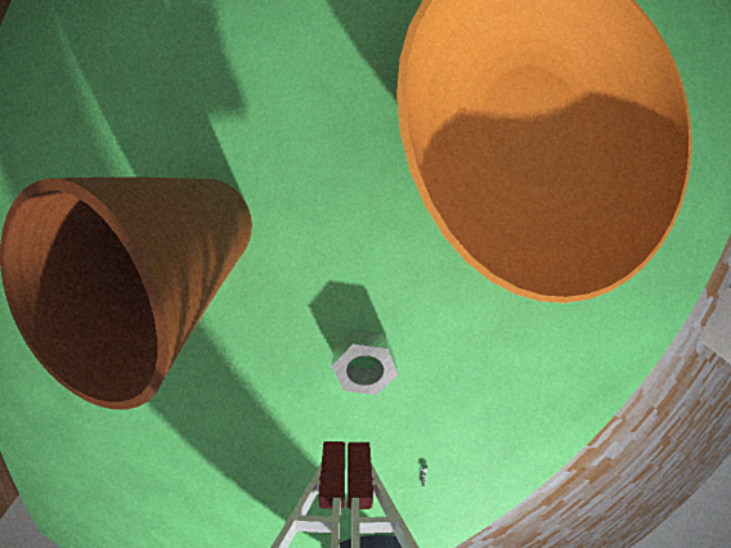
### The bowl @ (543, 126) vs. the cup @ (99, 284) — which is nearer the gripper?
cup

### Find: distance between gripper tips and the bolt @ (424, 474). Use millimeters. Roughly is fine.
146

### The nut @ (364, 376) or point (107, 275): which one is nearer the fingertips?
nut @ (364, 376)

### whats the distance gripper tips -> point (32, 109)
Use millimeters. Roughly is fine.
288

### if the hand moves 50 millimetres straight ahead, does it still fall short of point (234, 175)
Yes.

